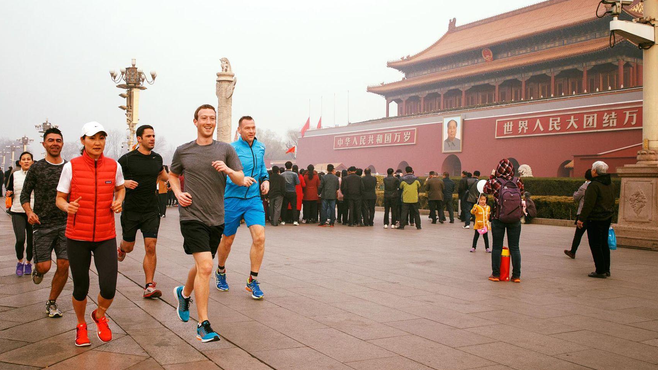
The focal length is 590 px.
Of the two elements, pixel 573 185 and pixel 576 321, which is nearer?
pixel 576 321

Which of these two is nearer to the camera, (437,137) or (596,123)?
(596,123)

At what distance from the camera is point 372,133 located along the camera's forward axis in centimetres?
3464

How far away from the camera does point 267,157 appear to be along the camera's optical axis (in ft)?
253

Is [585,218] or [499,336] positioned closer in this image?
[499,336]

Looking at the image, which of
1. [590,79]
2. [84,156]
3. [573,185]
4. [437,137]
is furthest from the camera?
[437,137]

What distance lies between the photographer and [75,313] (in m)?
4.29

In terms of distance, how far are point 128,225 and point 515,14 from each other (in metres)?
29.7

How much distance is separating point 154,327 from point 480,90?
1137 inches

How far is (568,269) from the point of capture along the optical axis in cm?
690

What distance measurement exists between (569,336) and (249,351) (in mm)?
2115

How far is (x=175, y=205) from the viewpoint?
70.0ft

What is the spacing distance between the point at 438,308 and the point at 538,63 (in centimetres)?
2434

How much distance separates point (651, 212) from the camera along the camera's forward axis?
28.9 ft

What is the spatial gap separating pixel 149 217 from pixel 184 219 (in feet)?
4.15

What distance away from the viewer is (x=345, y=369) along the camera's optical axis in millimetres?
3154

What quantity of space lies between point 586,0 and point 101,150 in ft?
91.2

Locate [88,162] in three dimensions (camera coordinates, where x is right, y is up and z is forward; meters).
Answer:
(-1.52, 0.14, 3.73)

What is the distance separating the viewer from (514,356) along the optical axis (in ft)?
11.2

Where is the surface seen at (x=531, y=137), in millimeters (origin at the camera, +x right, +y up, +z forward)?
(8622, 2003, 24753)

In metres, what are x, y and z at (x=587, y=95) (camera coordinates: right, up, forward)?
(10.05, 3.47, 22.50)

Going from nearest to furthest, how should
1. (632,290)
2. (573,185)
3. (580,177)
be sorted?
1. (632,290)
2. (573,185)
3. (580,177)

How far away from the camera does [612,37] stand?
33.0 ft
